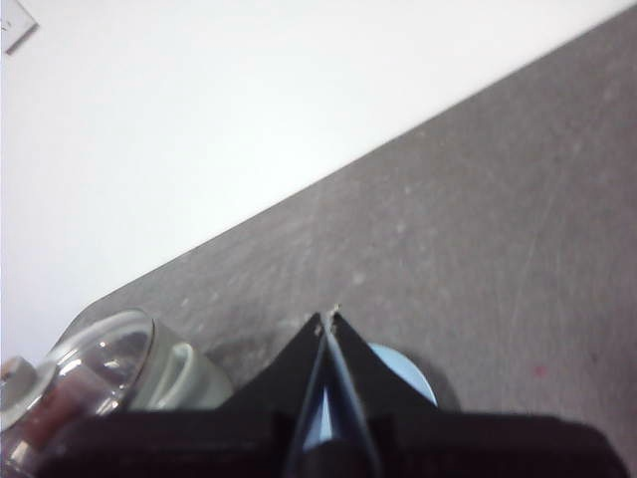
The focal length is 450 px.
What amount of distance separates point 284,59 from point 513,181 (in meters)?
0.414

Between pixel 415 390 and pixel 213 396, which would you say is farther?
pixel 213 396

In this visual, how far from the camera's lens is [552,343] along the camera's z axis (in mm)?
334

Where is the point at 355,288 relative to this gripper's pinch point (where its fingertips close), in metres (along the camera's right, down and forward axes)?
(0.034, 0.033, 0.388)

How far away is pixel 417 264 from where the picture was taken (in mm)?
489

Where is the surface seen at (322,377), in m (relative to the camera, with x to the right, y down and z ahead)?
(-0.001, 0.035, 0.112)

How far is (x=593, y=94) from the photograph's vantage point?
538 millimetres

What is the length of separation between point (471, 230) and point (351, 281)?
149 millimetres

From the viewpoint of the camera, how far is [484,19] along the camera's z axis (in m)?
0.664

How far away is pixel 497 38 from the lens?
26.74 inches

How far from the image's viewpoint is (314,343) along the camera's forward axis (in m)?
0.106

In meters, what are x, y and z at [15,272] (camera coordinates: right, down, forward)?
(-0.707, 0.079, 1.023)

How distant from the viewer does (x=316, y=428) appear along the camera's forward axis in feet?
0.354

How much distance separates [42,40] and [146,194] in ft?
0.995

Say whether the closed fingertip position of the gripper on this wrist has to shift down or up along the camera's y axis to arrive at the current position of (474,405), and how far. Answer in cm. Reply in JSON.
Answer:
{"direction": "down", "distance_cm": 9.8}

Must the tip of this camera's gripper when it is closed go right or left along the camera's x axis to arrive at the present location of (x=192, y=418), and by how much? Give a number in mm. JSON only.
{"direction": "left", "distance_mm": 17}

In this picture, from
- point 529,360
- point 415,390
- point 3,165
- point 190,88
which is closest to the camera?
point 415,390

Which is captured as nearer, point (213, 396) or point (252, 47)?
point (213, 396)

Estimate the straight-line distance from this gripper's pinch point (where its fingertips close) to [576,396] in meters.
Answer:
0.245

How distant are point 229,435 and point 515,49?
76.6 centimetres

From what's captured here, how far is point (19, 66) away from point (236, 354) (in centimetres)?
62.7

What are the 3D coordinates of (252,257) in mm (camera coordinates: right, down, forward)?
(-124, 33, 746)

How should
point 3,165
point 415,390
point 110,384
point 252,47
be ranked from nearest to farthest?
point 415,390 < point 110,384 < point 252,47 < point 3,165

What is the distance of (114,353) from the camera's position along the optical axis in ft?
1.613

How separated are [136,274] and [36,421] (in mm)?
657

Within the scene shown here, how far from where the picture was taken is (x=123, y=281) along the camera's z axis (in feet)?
3.345

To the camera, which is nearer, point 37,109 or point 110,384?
point 110,384
